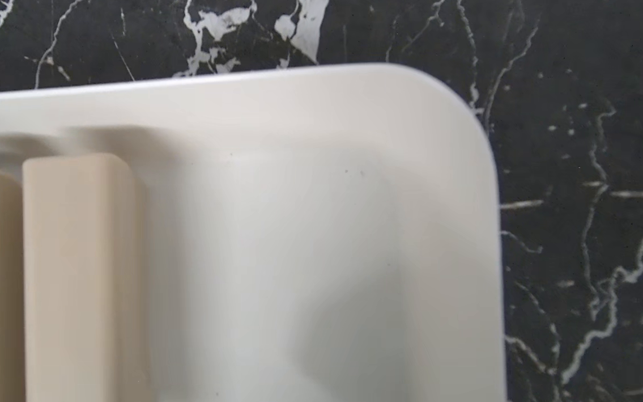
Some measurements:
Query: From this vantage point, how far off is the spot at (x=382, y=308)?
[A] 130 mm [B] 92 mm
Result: [A] 130 mm
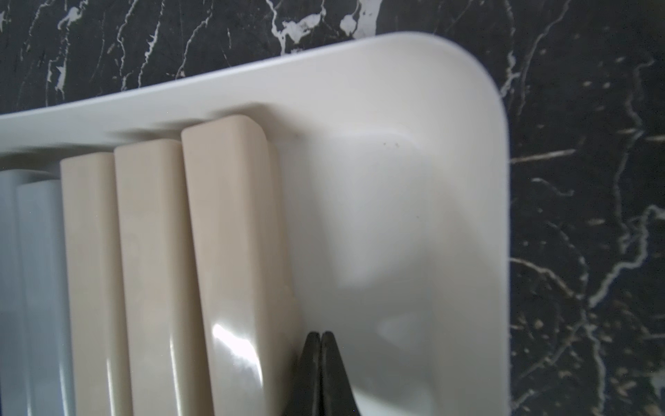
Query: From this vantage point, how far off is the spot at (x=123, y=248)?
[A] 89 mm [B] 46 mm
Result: [A] 89 mm
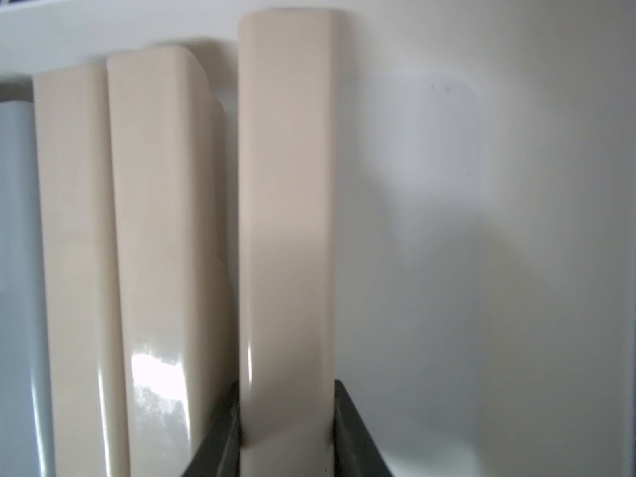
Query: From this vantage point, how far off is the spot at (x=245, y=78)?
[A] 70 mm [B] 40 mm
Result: [A] 70 mm
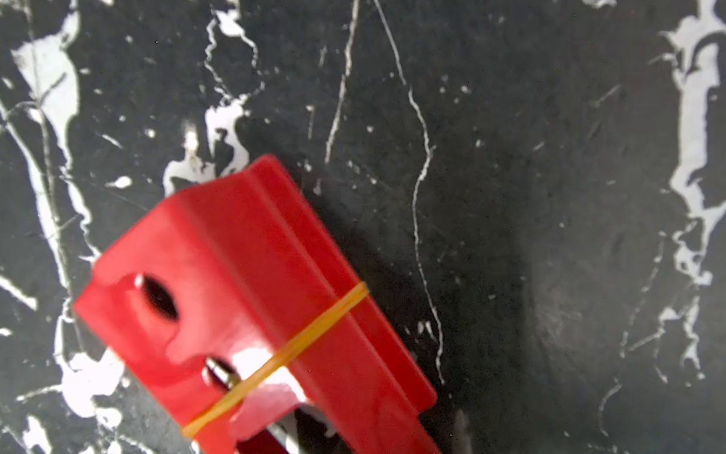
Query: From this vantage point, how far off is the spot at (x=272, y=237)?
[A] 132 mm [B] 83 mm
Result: [B] 83 mm
